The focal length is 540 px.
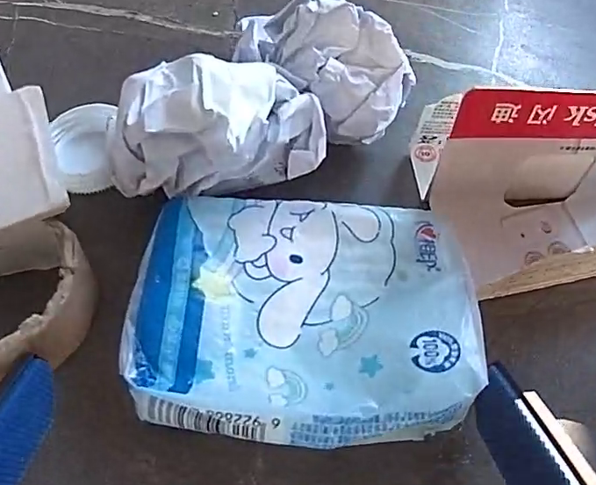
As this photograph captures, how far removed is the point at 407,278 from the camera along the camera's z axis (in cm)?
12.3

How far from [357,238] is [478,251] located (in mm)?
40

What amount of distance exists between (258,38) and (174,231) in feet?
0.19

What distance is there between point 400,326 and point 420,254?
0.070ft

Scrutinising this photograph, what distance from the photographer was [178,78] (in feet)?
0.38

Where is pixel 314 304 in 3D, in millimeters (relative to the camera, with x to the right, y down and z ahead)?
(4, 14, 121)

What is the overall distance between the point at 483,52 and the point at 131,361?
185 millimetres

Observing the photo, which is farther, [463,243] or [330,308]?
[463,243]

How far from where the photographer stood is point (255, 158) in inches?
4.75

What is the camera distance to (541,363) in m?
0.13

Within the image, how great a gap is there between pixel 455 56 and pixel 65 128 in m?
0.15

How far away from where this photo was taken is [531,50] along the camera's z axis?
0.703ft

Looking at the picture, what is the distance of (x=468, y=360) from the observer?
10.6 centimetres

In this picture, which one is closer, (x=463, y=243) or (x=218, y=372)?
(x=218, y=372)

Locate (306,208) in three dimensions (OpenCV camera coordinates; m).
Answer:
(0.002, -0.008, 0.131)

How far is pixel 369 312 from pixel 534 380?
1.97 inches

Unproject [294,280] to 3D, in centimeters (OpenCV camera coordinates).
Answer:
(-0.1, 0.9, 12.3)

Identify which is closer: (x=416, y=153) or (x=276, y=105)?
(x=276, y=105)

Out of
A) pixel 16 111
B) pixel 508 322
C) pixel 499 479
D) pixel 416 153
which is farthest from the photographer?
pixel 416 153

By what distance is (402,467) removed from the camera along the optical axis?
0.371 feet

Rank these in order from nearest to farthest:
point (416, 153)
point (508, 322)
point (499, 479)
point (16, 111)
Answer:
point (16, 111) → point (499, 479) → point (508, 322) → point (416, 153)

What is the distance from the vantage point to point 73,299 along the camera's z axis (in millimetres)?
116

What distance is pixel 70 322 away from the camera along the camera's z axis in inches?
4.60
